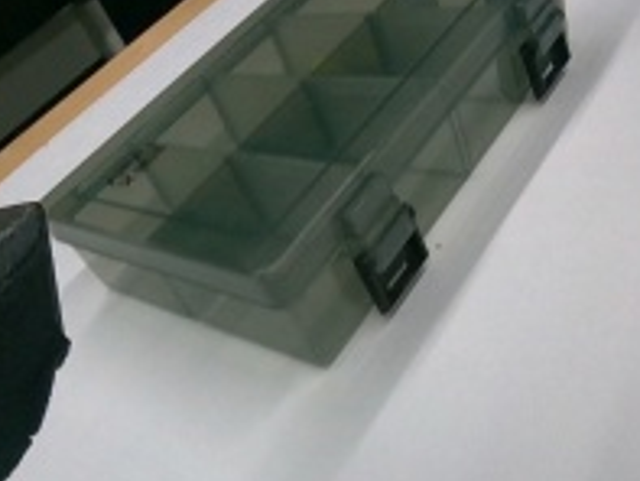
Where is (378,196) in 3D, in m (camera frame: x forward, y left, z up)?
(0.213, -0.018, 0.013)

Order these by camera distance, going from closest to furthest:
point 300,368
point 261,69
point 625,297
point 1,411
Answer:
point 1,411 < point 625,297 < point 300,368 < point 261,69

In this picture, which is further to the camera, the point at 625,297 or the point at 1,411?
the point at 625,297

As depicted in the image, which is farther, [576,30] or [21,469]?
[576,30]

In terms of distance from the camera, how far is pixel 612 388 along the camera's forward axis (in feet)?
0.591

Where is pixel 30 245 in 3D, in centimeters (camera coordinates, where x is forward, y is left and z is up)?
(8.8, 3.6, -0.1)

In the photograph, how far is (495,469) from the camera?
175mm

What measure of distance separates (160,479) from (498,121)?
179 millimetres

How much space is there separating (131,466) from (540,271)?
0.470 feet

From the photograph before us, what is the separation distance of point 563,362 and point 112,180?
180 millimetres

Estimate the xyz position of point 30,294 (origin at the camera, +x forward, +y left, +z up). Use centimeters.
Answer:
(8.7, 3.6, -0.7)

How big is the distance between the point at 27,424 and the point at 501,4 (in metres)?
0.228

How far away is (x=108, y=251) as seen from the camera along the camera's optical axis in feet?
0.814

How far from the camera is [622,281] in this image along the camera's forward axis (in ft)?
0.671

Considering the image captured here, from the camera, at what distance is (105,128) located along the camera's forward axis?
0.429 m

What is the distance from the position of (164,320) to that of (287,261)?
9.5cm

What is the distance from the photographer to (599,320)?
0.647 feet

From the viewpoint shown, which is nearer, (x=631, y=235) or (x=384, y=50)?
(x=631, y=235)

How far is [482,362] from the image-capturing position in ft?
0.662

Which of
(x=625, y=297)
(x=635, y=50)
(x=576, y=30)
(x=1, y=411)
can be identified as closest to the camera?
(x=1, y=411)

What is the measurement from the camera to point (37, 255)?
0.294 feet

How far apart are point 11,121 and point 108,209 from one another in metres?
1.681

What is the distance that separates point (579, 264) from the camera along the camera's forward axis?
0.215m
